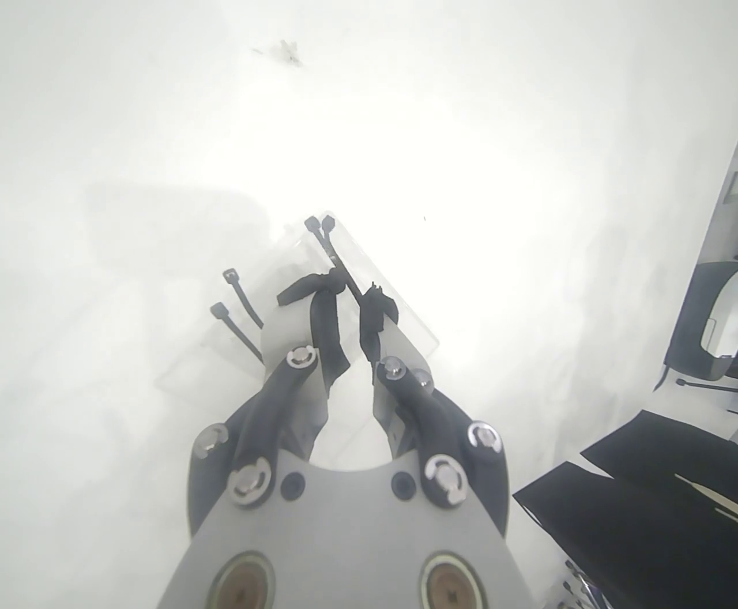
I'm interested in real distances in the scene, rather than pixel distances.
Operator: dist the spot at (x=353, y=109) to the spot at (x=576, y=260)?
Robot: 24 cm
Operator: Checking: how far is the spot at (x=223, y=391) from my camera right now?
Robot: 15 cm
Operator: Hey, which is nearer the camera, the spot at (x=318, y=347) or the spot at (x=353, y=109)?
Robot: the spot at (x=318, y=347)
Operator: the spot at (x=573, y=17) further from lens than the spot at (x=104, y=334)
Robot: yes
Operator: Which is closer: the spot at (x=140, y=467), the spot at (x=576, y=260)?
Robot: the spot at (x=140, y=467)
